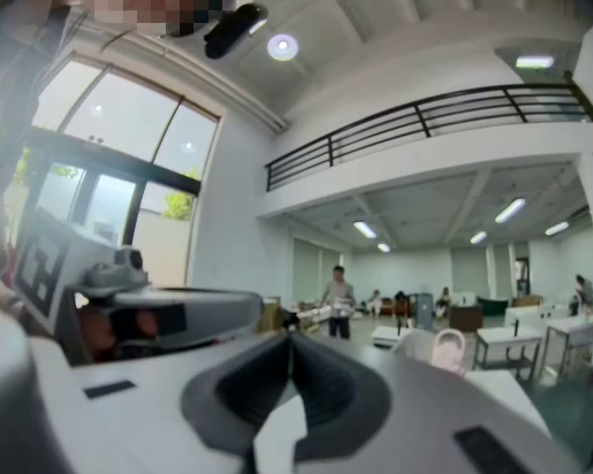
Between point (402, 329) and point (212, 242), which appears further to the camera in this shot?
point (212, 242)

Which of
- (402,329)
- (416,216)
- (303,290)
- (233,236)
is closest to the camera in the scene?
(402,329)

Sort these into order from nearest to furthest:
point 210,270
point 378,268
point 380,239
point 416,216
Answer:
point 210,270 → point 416,216 → point 380,239 → point 378,268

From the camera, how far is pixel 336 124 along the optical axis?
3.119 m

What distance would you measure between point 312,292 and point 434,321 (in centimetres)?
416.2

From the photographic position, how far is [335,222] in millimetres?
4710

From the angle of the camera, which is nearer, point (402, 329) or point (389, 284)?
point (402, 329)

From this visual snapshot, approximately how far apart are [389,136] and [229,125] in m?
3.220

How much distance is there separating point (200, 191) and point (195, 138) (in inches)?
48.82

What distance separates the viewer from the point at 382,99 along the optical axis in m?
2.571

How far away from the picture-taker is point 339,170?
257.4 cm

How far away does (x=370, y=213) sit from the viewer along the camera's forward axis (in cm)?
331.0

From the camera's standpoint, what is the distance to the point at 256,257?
3.547 m

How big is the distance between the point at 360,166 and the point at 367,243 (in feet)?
16.040

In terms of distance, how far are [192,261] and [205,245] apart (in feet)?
1.150

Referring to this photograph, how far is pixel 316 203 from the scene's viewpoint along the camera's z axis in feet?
9.652

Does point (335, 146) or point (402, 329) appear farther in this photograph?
point (335, 146)

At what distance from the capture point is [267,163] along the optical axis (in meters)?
3.959

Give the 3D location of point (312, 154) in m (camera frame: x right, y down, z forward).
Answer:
(0.329, -1.655, 3.322)

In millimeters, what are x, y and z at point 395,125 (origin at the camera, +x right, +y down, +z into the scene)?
(1581, -1789, 2334)

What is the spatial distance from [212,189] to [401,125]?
3.336m

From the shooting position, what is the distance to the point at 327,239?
5963 millimetres

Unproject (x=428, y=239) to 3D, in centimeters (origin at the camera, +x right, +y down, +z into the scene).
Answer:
(464.6, 3.8, 528.2)
